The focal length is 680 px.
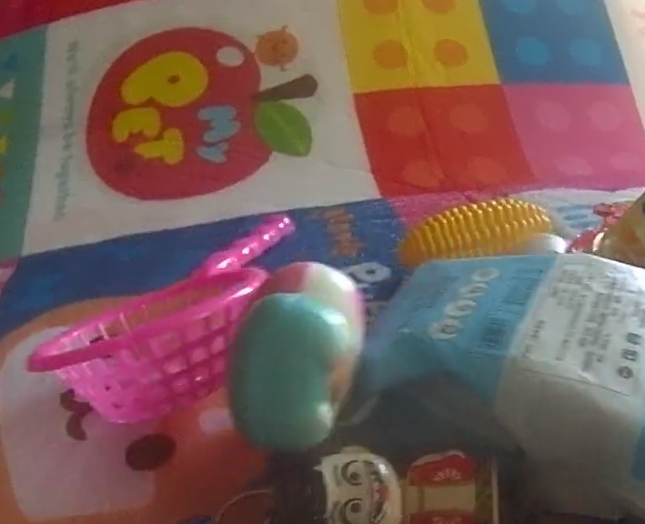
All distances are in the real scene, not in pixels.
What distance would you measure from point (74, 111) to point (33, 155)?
0.124 ft

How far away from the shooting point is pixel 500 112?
1.365 ft

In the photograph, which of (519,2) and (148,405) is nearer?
(148,405)

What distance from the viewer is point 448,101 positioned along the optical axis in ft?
1.367

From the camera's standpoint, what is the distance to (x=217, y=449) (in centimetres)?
20.2

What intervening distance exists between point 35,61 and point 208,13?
0.123m

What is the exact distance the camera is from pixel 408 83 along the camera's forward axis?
16.54 inches

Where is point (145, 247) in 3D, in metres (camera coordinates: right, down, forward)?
(-0.092, -0.009, 0.344)

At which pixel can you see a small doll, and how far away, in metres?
(401, 514), 0.132 metres

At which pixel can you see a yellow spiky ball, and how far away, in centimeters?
(483, 227), 26.4 centimeters

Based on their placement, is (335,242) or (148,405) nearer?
(148,405)

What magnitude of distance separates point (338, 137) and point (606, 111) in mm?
182

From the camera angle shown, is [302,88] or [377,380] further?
[302,88]

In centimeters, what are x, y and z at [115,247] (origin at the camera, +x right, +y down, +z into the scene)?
(-10.9, -0.9, 34.8)

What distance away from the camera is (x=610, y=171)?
0.407 m

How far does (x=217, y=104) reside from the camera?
0.408 meters

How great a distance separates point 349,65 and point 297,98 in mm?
42

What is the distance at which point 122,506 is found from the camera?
184mm

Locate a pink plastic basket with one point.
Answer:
(156,350)

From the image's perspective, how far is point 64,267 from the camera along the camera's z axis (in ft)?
1.079
